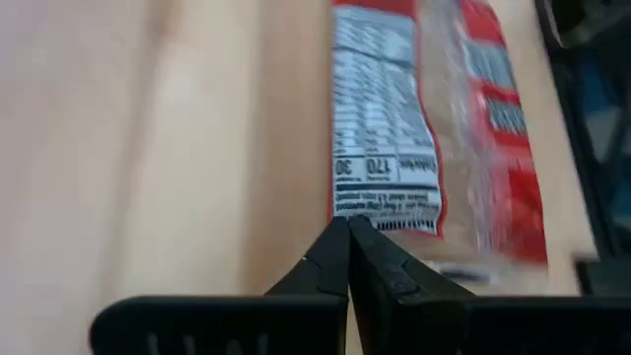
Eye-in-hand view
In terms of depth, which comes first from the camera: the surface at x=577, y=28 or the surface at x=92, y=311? surface at x=92, y=311
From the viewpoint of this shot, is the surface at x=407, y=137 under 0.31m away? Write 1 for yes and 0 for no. 1
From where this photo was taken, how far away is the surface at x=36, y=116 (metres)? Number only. 0.118
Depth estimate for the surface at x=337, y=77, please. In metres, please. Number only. 0.140
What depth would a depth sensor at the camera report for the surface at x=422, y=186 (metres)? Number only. 0.129
